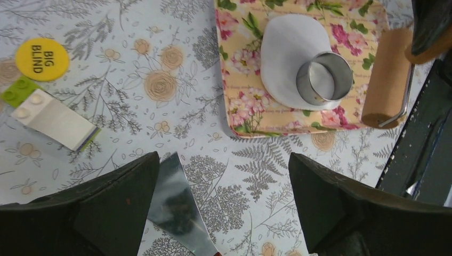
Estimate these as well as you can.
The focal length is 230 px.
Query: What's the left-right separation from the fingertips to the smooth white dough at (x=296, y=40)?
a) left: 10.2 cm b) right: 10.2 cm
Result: b) right: 10.2 cm
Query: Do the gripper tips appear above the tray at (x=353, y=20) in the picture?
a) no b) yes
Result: a) no
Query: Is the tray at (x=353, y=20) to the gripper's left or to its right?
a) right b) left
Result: a) right
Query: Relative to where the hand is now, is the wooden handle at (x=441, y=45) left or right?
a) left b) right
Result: b) right
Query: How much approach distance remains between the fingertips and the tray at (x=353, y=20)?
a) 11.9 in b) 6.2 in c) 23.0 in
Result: a) 11.9 in
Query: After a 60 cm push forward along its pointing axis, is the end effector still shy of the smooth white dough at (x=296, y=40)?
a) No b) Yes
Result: a) No
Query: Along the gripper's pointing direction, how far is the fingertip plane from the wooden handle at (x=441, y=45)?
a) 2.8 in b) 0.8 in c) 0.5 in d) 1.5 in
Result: a) 2.8 in
